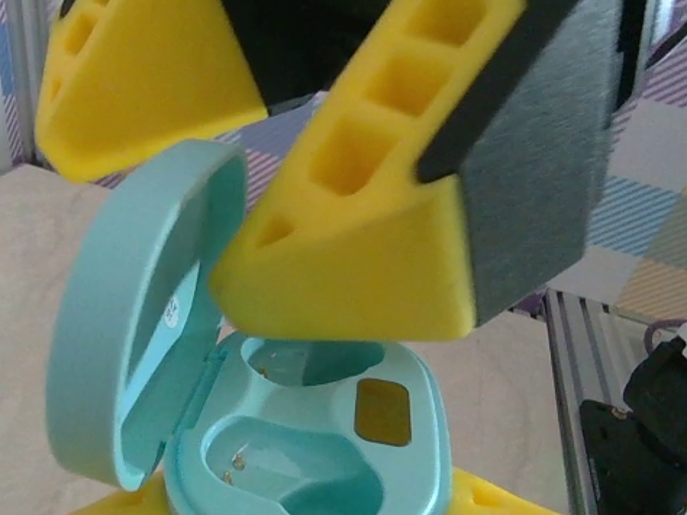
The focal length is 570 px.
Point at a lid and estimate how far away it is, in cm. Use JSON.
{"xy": [118, 353], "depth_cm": 6.0}
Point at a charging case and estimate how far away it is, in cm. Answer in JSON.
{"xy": [305, 450], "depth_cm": 8.0}
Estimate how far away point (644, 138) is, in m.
0.63
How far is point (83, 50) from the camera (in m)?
0.12
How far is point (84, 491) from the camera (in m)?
0.40
